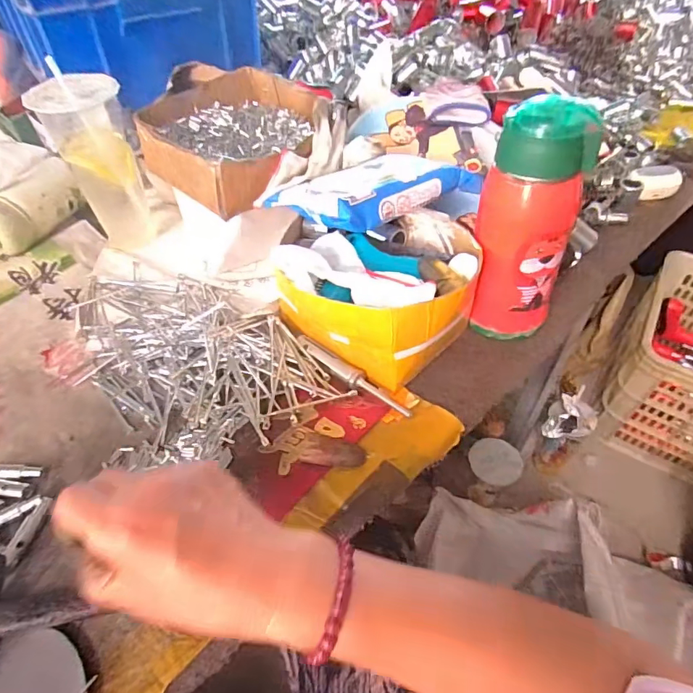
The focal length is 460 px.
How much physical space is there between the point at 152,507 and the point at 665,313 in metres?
1.197

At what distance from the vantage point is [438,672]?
9.69 inches

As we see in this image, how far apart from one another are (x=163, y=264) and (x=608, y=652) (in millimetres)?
550

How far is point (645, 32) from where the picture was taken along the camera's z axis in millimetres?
907

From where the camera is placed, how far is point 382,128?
0.541 m

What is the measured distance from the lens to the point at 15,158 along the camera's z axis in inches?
25.72

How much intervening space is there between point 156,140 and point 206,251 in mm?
146

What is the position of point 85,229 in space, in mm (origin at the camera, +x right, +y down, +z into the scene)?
(-347, -155, 609)

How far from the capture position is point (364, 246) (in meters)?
0.404

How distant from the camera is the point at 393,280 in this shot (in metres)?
0.381

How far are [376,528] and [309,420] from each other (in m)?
0.143

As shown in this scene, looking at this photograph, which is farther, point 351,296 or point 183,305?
point 183,305

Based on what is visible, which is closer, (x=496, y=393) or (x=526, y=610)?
(x=526, y=610)

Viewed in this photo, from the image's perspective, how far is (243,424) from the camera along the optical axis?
402 mm

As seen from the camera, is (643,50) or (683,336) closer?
(643,50)

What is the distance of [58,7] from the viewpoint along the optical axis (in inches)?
20.69

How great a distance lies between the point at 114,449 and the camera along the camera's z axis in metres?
0.393

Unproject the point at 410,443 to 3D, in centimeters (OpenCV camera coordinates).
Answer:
(5.3, 8.0, 38.0)

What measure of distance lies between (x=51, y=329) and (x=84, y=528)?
12.96 inches

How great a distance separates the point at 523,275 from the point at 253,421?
0.874 feet

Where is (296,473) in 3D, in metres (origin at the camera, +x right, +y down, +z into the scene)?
(-0.041, 0.103, 0.370)

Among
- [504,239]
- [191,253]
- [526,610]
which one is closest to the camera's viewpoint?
[526,610]

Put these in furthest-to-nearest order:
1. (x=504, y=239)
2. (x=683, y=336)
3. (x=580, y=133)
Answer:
(x=683, y=336) > (x=504, y=239) > (x=580, y=133)
